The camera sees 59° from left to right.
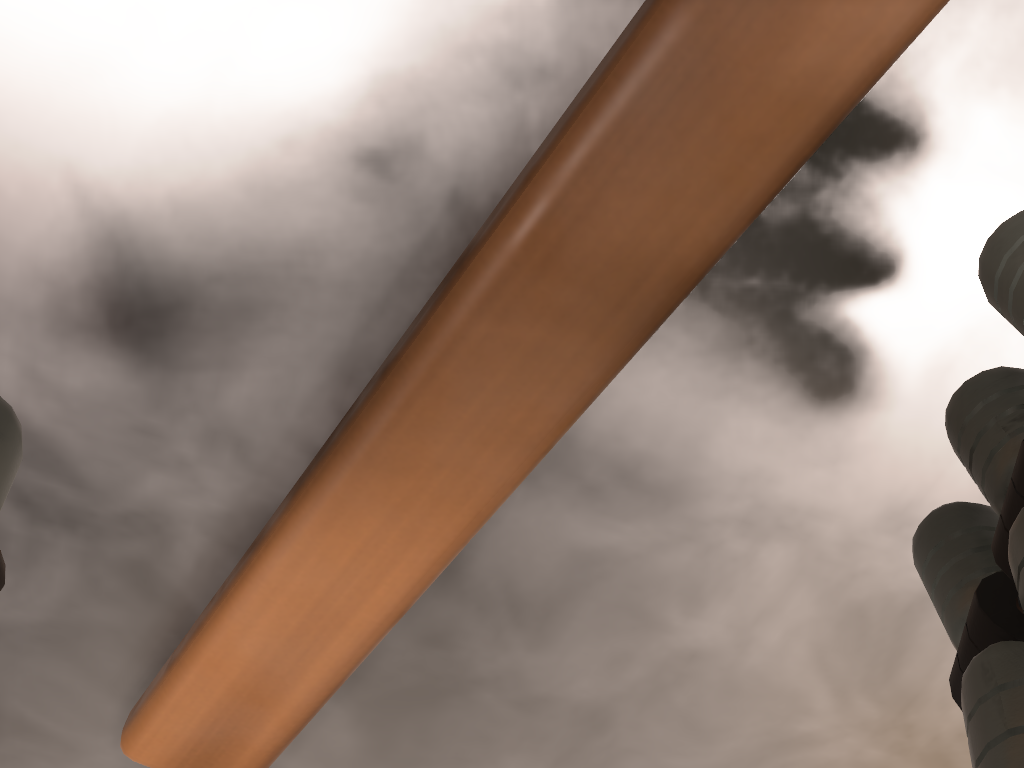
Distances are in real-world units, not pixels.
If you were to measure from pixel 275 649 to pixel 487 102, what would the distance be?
6.89 inches

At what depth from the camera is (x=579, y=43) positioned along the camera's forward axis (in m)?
0.207

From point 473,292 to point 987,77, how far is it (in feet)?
0.429

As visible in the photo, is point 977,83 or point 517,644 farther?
point 517,644

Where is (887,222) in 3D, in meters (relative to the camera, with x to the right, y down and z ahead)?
(0.096, -0.041, 0.229)

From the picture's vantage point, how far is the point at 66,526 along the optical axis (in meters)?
0.282

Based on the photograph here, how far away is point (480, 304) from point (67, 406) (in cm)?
13.0

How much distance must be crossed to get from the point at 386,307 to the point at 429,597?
107mm

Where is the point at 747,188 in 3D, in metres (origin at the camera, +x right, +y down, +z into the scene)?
(0.053, -0.044, 0.201)

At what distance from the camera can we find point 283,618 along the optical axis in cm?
27.1

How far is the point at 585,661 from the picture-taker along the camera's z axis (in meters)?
0.313

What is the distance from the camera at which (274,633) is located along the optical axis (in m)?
0.274

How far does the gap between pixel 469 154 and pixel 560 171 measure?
1.21 inches

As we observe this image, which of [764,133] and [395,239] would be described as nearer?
[764,133]

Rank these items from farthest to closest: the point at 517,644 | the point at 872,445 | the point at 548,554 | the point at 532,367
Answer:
the point at 517,644 → the point at 548,554 → the point at 872,445 → the point at 532,367

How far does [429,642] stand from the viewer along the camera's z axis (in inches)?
12.14

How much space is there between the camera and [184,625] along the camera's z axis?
304 millimetres

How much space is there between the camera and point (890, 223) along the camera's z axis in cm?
23.0

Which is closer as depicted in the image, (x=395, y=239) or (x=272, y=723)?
(x=395, y=239)

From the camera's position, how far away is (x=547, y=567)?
11.43 inches

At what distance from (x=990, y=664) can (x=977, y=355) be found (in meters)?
0.104

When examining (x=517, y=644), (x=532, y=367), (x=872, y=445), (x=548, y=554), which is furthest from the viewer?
(x=517, y=644)

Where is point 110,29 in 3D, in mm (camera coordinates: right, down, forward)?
(-92, -81, 206)
